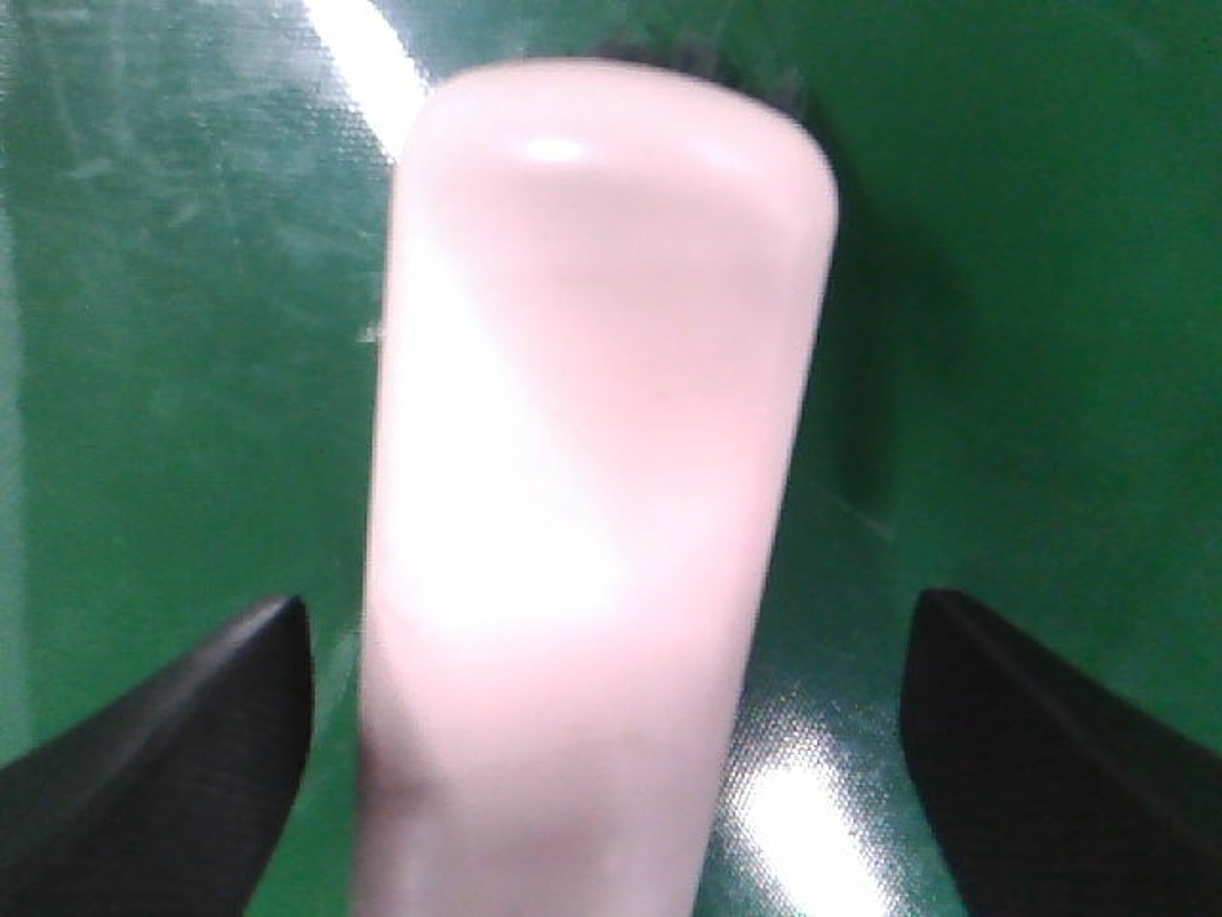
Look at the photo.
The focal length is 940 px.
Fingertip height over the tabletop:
3.4 centimeters
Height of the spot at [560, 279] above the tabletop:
5.0 centimeters
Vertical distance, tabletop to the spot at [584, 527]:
5.3 centimeters
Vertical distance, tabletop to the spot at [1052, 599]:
0.0 centimeters
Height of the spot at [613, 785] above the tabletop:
5.3 centimeters
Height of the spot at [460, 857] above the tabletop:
5.5 centimeters
